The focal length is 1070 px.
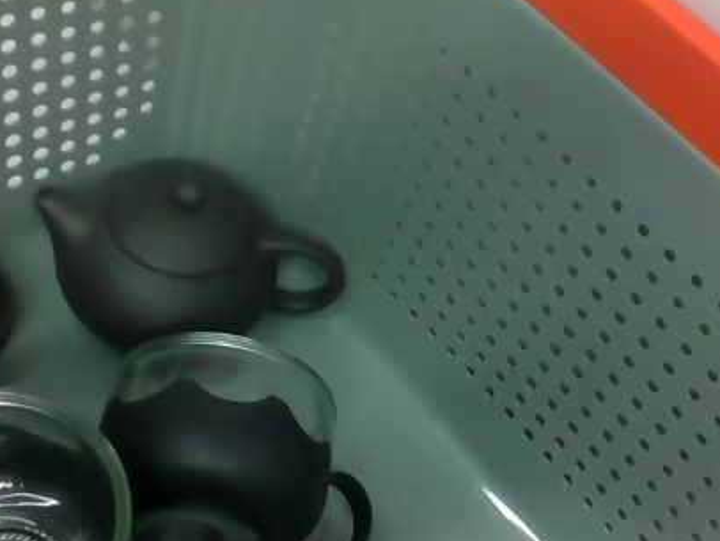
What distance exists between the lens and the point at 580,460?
357 mm

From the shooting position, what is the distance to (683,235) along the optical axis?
11.38 inches

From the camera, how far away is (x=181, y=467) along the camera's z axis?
0.980 feet

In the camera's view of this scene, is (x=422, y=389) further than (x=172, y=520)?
Yes

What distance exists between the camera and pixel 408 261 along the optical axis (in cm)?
38.4

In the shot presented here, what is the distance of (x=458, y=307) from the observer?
373 mm

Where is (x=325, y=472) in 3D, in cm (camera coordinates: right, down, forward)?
(-1.1, 6.2, 32.6)

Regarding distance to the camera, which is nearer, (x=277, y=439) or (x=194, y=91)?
(x=277, y=439)

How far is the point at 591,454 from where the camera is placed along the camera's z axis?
1.156 ft

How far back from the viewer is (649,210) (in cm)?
29.5

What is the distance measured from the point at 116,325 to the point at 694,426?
0.192 metres

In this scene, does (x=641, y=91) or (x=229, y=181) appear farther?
(x=229, y=181)

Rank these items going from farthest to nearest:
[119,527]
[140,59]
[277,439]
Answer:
1. [140,59]
2. [277,439]
3. [119,527]

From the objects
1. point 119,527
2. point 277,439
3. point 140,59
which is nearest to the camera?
point 119,527

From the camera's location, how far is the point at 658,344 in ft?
1.021

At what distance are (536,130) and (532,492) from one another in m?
0.139

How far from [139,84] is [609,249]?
0.181 m

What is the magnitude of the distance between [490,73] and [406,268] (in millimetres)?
92

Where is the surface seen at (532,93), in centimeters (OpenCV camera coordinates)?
(4.9, -5.0, 30.7)

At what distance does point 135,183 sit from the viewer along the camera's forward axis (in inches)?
14.94

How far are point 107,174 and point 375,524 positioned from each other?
0.538 ft

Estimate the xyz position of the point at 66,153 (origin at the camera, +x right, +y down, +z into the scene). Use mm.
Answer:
(-107, -43, 392)

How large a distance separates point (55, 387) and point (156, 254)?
62 mm
